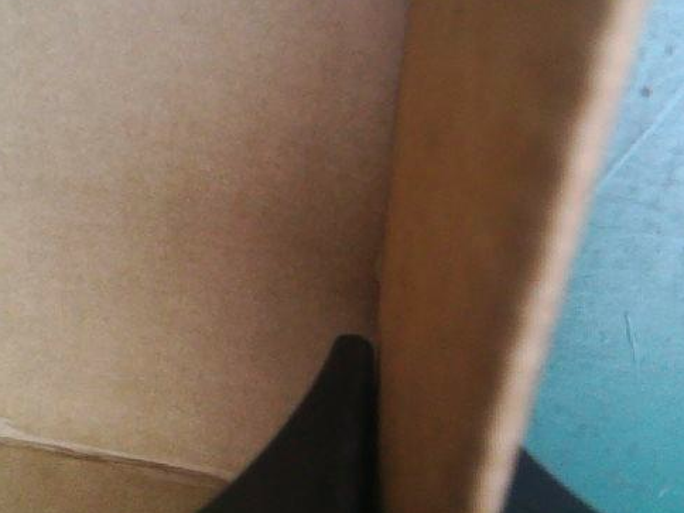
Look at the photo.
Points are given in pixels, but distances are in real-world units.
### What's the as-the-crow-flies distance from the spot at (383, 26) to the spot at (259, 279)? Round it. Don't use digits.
six centimetres

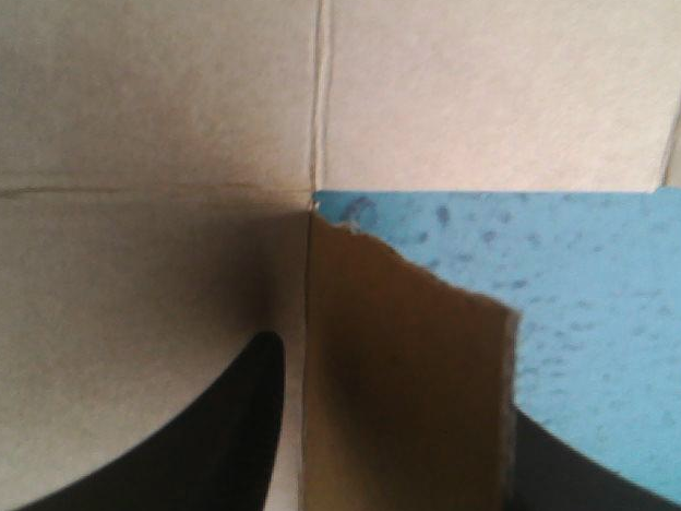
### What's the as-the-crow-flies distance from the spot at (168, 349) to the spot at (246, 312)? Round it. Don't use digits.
two centimetres

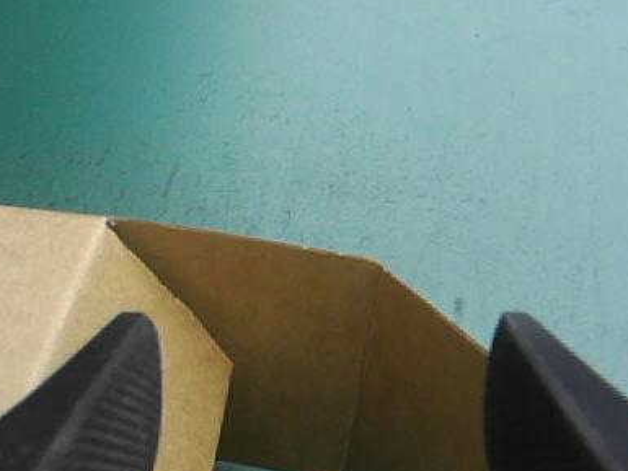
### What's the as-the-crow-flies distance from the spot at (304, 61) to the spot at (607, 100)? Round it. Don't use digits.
twenty-two centimetres

